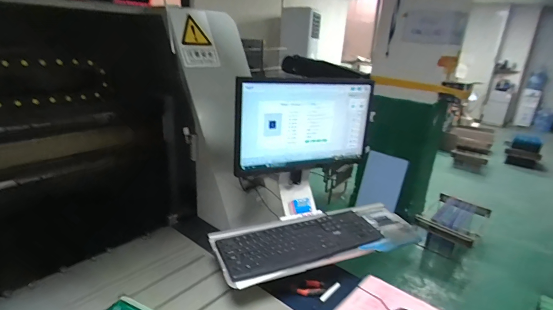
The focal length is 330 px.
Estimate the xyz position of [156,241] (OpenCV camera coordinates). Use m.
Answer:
(-0.366, 0.264, 1.003)

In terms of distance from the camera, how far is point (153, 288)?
839 mm

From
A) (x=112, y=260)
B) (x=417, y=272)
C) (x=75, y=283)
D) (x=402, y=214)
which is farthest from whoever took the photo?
(x=402, y=214)

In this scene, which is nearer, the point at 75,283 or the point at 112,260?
the point at 75,283

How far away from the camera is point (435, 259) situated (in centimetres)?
236.2

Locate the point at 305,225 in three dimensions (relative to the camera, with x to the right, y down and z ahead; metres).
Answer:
(0.081, 0.202, 0.933)

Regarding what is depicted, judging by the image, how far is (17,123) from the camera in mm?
999

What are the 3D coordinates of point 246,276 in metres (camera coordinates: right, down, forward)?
(-0.067, 0.272, 0.735)

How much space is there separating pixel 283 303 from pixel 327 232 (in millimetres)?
221

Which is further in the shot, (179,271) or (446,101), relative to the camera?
(446,101)

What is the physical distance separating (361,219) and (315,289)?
0.858 feet

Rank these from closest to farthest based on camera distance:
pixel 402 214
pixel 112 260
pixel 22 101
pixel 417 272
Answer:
1. pixel 112 260
2. pixel 22 101
3. pixel 417 272
4. pixel 402 214

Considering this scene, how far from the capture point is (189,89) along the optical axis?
3.621 feet

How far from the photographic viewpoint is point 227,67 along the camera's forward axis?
3.984 feet

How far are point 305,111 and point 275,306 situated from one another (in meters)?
0.514

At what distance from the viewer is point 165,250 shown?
96.4 cm

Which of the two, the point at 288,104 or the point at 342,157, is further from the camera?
the point at 342,157

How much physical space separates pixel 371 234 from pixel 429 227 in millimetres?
1707

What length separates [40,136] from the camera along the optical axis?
1051mm

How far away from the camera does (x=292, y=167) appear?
966 mm

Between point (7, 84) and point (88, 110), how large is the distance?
0.232m

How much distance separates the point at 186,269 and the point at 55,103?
698 millimetres

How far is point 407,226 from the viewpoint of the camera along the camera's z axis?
3.327ft
